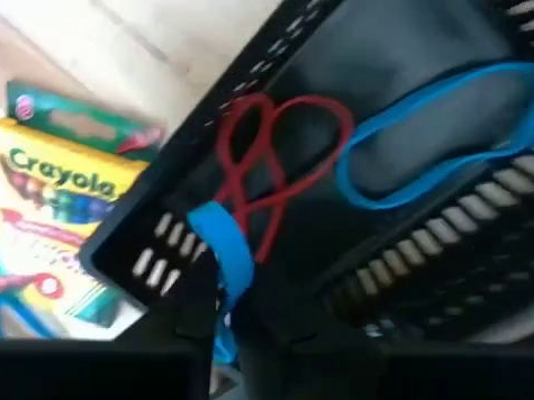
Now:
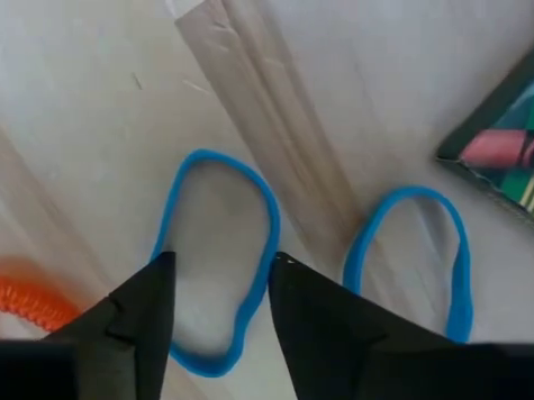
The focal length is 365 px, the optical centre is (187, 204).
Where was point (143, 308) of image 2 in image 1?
on the gripper
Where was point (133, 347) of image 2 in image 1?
on the gripper
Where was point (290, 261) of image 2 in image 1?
on the gripper
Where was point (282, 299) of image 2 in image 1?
on the gripper
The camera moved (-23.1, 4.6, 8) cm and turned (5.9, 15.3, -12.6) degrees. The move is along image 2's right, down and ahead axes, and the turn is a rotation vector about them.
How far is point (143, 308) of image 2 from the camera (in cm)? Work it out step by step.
In image 1: it moves with the camera, so can't triangulate
Estimated depth: about 6.8 cm
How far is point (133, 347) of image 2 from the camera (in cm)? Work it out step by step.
In image 1: it moves with the camera, so can't triangulate
Estimated depth: about 5.7 cm
